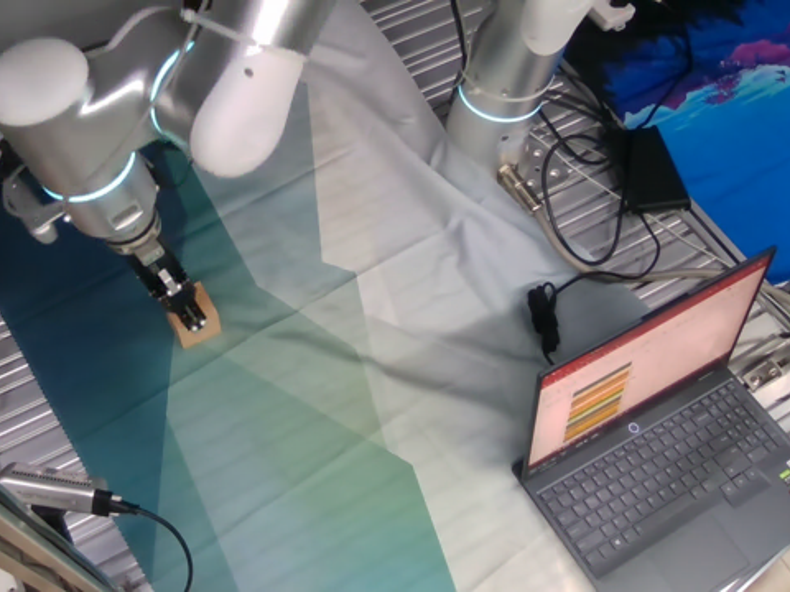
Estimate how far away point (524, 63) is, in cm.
98.3
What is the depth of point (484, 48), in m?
1.002
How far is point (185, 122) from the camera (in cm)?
64.5
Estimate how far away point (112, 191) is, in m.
0.746
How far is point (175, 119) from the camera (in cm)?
65.2
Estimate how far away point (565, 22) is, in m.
0.930
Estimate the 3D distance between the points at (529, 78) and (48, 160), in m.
0.644
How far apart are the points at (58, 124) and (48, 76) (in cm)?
4.6
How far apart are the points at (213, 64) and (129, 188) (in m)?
0.182
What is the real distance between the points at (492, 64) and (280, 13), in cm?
48.5
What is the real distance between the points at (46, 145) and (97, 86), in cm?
7.0
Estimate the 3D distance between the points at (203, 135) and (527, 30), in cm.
49.9
